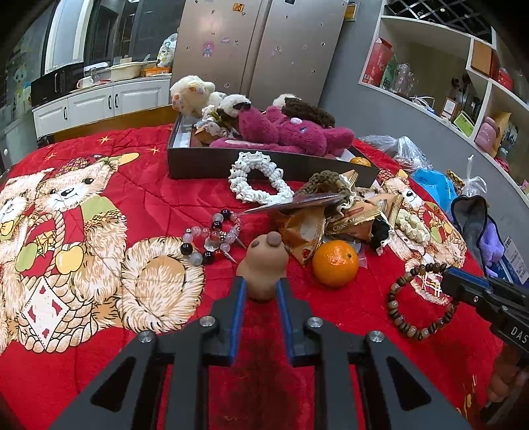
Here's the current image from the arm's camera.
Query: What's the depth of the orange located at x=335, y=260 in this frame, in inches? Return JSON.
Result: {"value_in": 5.6}
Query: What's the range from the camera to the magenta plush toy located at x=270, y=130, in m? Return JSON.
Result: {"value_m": 0.239}
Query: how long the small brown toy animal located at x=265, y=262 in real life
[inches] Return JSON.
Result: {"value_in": 1.7}
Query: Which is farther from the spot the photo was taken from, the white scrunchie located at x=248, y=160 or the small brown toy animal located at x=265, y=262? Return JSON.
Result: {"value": "white scrunchie"}
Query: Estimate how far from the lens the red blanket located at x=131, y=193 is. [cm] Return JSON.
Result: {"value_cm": 18.3}
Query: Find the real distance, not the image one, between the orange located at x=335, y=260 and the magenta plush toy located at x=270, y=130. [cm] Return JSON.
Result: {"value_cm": 18.2}
